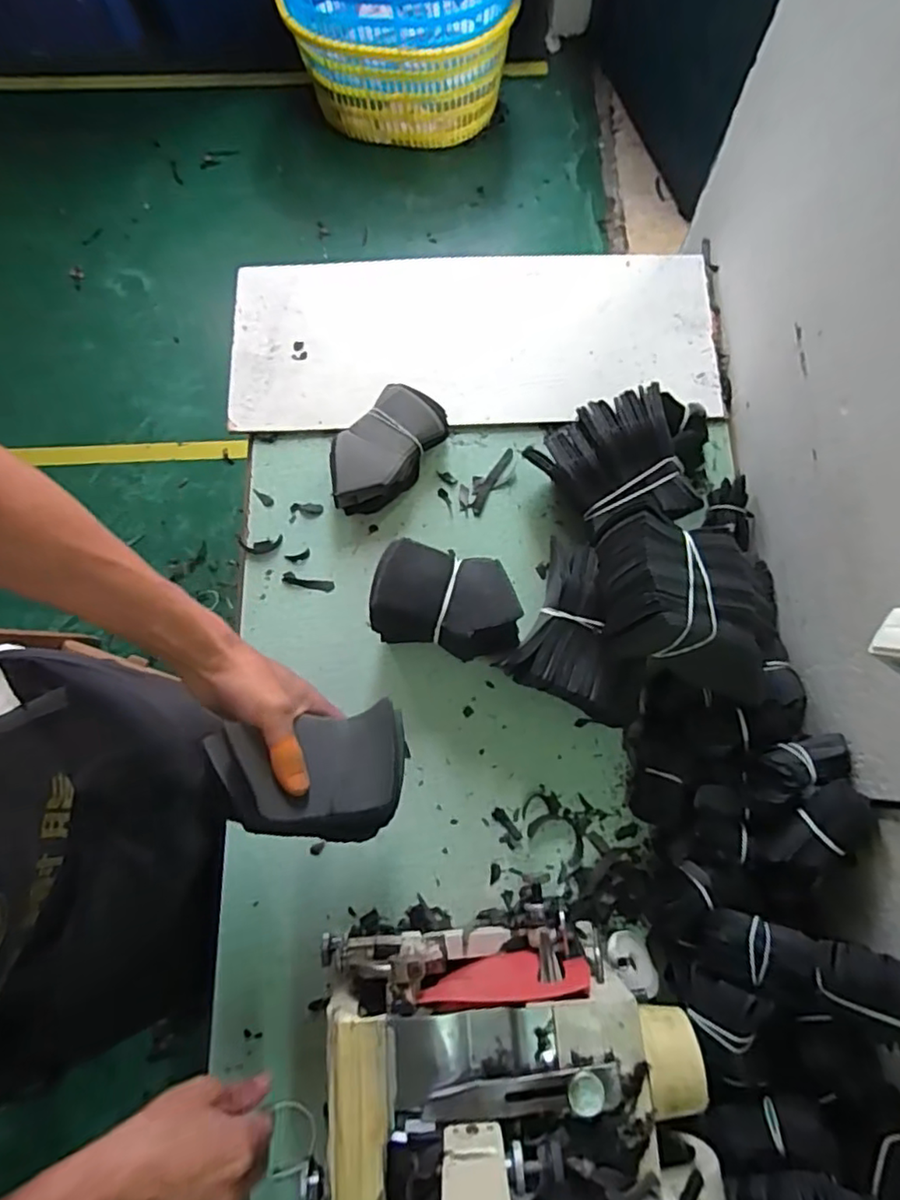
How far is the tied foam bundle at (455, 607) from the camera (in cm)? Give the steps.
Edges: (372, 581), (522, 616)
Physical size ≈ 15.0 cm
Size in the image = √((522 - 372)² + (616 - 581)²) = 154 px
Focal length ≈ 620 px
Depth = focal length · physical size / size in the image = 620 · 15.0 / 154 = 60.4 cm
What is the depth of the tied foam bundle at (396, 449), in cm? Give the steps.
Edges: (334, 506), (439, 404)
Physical size ≈ 15.7 cm
Size in the image = √((439 - 334)² + (506 - 404)²) = 146 px
Depth = focal length · physical size / size in the image = 620 · 15.7 / 146 = 66.7 cm
